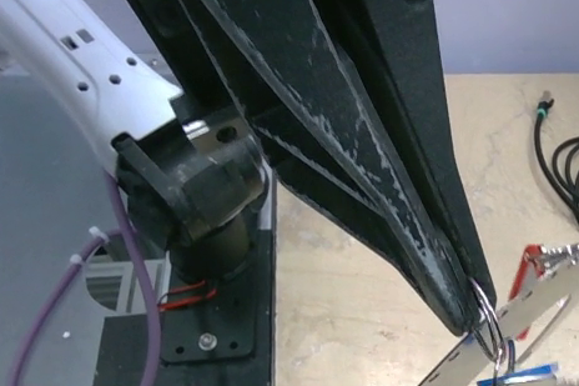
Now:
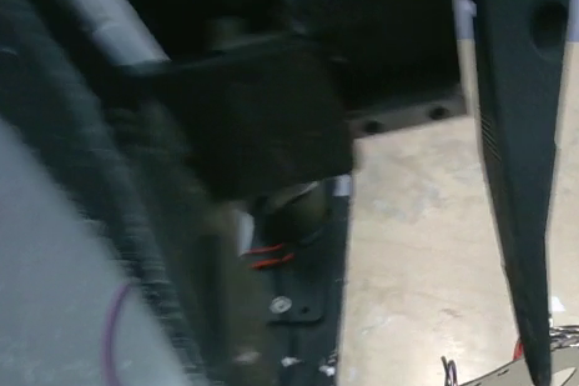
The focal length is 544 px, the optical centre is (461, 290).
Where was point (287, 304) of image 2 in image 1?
[213, 341]
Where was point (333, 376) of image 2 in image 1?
out of view
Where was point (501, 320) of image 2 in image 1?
[435, 337]
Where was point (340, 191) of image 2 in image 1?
[263, 225]
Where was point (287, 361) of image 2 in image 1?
out of view
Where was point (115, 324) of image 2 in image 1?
[20, 380]
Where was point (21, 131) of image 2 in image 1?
moved
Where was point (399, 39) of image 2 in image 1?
moved
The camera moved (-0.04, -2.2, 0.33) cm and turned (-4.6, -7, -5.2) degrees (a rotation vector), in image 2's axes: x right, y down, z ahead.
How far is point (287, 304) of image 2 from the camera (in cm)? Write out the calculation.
In image 1: (213, 341)
Lens distortion: small
With the camera's turn undone = (213, 341) rotated by (4.6, 7, 5.2) degrees = (288, 277)
Shift in y = 277 - 304 = -27 px
Pixels from centre = 277 - 290 = -13 px
Depth = (focal length · move down - pixels from centre · move ahead) / shift = (544 · (-2.2) - (-13) · 0.33) / (-27) = (-1196.8 - (-4.29)) / (-27) = -1192.51 / (-27) = 44.2 cm
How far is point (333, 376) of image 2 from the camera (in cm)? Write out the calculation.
In image 1: out of view, so can't triangulate
Depth by eye ≈ 43.1 cm
